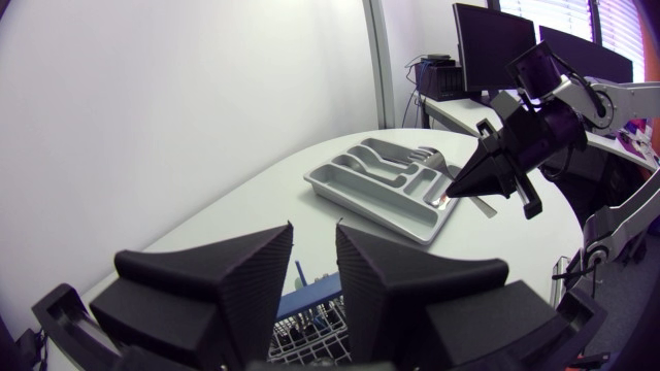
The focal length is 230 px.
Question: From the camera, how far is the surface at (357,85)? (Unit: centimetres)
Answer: 111.8 centimetres.

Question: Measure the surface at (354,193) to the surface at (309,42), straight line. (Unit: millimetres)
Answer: 631 millimetres.

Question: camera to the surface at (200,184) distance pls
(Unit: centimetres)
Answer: 65.9 centimetres.

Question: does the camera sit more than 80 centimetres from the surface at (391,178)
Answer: No.

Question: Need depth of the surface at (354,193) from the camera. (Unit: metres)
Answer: 0.596 metres.

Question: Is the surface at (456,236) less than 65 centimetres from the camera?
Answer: Yes.

